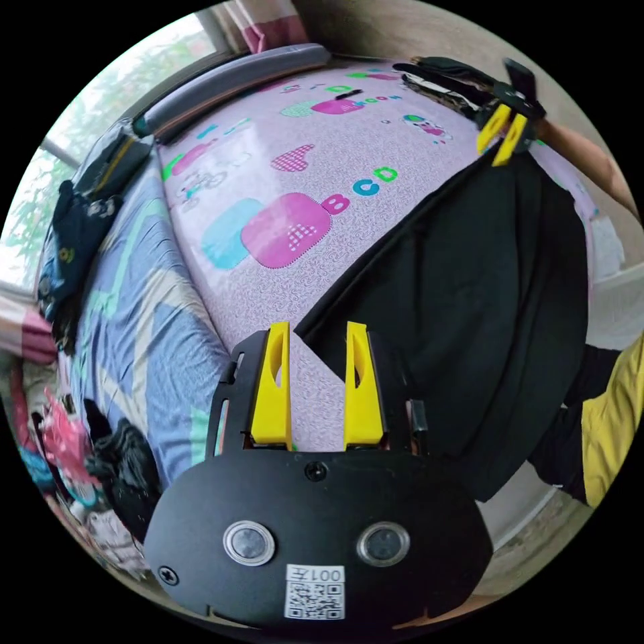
Depth to the spot at (475, 325), please.
0.230 m

How far off is the spot at (394, 223) from whoever took this picture?
0.283 m

Estimate the true distance between the spot at (314, 192) and the spot at (475, 325).
0.358 m

How far from the spot at (349, 303) is the spot at (256, 167)?
0.396 m

How much distance separates the camera from the spot at (349, 303)?
0.259 m

Find the real distance, not the image one, between the spot at (350, 249) and the spot at (394, 223).
0.096 m

What distance is the spot at (350, 249) from the camera at?
0.286 m

